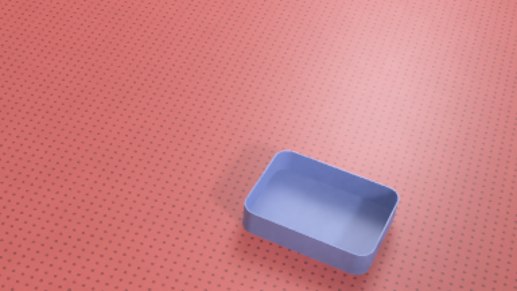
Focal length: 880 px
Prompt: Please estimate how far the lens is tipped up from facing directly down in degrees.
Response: 47 degrees

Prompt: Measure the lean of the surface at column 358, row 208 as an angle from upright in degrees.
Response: 90 degrees

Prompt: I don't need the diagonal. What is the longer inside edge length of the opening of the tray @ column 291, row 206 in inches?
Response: 7 inches

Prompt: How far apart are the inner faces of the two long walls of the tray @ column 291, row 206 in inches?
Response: 5 inches

